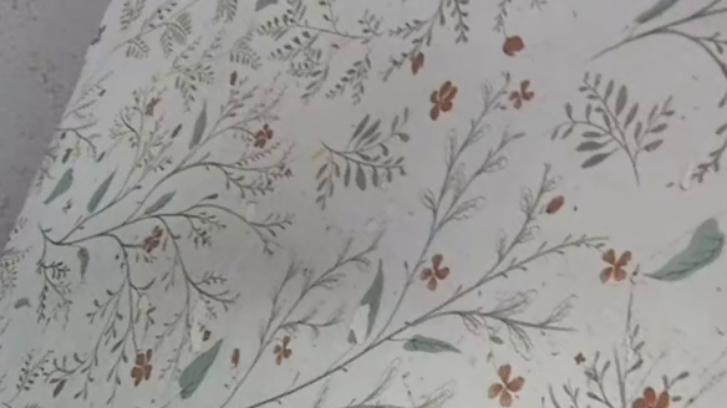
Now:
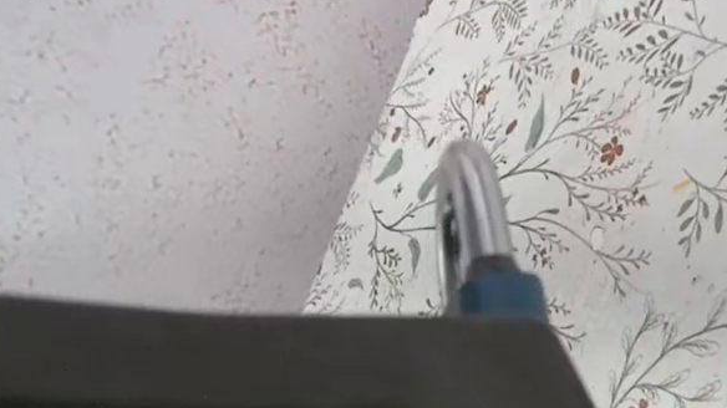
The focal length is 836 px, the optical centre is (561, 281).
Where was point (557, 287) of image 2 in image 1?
[214, 261]
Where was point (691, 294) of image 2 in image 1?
[325, 240]
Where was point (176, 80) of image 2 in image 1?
out of view
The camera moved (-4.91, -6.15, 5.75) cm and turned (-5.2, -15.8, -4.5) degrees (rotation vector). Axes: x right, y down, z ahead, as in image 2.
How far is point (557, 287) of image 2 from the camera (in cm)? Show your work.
In image 1: (214, 261)
Lens distortion: small
With the camera's turn undone = (214, 261) rotated by (5.2, 15.8, 4.5) degrees = (466, 172)
Parallax in y = 172 − 287 = -115 px
Pixels from centre = 172 − 281 = -109 px
Depth = (focal length × move down − pixels from centre × move ahead) ÷ parallax = (836 × (-6.15) − (-109) × 5.75) ÷ (-115) = (-5141.4 − (-626.75)) ÷ (-115) = -4514.65 ÷ (-115) = 39.3 cm
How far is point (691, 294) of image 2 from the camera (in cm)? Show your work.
In image 1: (325, 240)
Lens distortion: small
With the camera's turn undone = (325, 240) rotated by (5.2, 15.8, 4.5) degrees = (567, 157)
Parallax in y = 157 − 294 = -137 px
Pixels from centre = 157 − 281 = -124 px
Depth = (focal length × move down − pixels from centre × move ahead) ÷ parallax = (836 × (-6.15) − (-124) × 5.75) ÷ (-137) = (-5141.4 − (-713)) ÷ (-137) = -4428.4 ÷ (-137) = 32.3 cm
